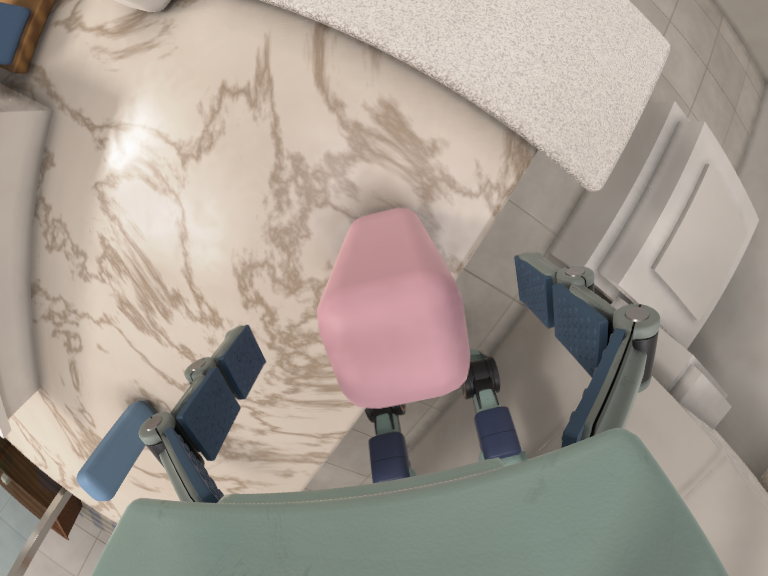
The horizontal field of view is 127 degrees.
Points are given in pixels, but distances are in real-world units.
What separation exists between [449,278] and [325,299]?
2.10 inches

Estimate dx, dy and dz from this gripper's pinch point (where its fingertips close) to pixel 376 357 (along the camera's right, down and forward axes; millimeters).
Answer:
(-2, 16, -29)

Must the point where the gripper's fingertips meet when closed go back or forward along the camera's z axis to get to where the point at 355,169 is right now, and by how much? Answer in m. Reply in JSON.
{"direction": "forward", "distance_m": 0.132}

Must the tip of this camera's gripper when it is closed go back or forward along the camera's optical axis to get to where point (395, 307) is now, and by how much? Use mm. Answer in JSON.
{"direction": "back", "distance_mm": 35}

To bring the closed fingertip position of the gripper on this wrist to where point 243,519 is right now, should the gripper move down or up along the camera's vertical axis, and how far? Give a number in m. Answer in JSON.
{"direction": "down", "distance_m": 0.023}

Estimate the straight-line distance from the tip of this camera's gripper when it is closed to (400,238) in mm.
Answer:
50

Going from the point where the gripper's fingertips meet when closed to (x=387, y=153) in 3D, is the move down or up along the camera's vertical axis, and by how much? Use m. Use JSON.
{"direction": "up", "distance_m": 0.134}

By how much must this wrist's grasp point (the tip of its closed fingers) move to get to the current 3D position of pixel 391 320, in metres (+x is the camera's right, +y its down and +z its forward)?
(0.004, 0.001, -0.034)

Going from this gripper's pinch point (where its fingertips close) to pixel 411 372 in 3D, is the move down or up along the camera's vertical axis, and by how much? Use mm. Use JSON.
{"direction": "down", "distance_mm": 24}

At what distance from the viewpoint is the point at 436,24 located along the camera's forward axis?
228 mm

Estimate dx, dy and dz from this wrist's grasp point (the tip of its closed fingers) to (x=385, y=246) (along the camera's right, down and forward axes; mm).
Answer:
(2, -35, 18)

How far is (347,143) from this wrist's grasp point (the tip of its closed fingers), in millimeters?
191

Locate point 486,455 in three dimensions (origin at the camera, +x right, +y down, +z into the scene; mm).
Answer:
(218, 356, 654)

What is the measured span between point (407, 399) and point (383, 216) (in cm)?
16.4

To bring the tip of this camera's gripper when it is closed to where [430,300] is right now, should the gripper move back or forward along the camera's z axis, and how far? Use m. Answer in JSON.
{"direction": "back", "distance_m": 0.035}

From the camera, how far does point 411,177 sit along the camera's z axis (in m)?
0.305

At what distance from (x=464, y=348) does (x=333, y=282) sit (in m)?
0.066

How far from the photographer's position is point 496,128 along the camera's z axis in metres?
0.287

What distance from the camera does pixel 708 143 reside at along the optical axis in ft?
2.228

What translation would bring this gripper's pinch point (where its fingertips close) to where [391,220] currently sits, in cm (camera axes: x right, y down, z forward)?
(0.6, -6.2, 8.2)
